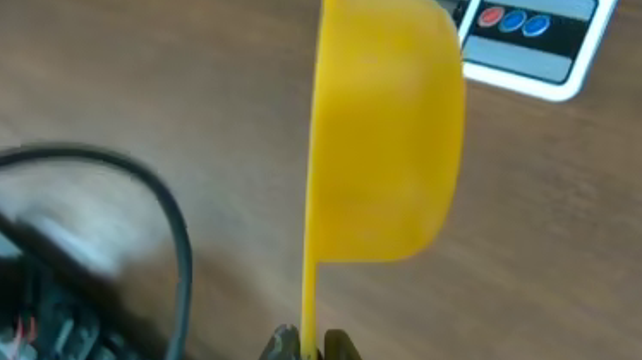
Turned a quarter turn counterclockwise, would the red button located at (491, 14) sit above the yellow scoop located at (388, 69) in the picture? yes
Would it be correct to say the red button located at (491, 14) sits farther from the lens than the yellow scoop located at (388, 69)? yes
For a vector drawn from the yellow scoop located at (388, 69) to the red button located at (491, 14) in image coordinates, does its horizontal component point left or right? right
